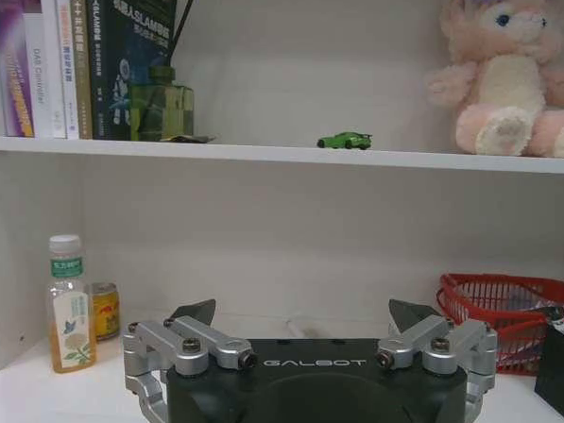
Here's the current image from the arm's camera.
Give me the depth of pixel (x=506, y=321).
Around 55.7 centimeters.

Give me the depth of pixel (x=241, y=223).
Around 74.0 centimeters.

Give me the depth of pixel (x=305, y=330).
Around 69.4 centimeters.

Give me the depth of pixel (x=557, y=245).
Around 71.6 centimeters.

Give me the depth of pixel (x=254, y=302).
Around 76.5 centimeters.

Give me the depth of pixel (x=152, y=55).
Around 63.5 centimeters.

